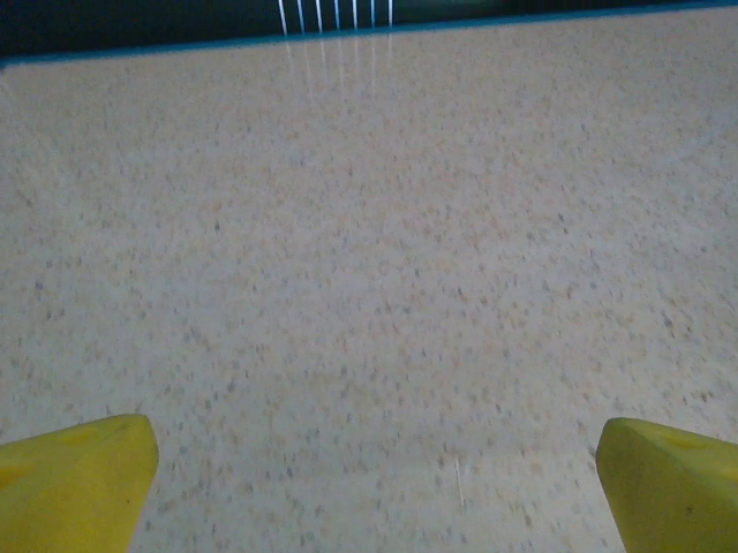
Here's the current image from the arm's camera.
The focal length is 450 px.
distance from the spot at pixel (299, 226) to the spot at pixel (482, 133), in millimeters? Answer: 157 millimeters.
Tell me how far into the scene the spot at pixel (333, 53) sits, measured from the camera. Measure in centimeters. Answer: 41.6 centimeters.
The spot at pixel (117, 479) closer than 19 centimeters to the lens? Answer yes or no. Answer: Yes.
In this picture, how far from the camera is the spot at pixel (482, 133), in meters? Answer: 0.330 meters.
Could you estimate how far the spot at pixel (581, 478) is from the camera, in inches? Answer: 7.1 inches.
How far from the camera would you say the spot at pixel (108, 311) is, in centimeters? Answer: 24.0 centimeters.
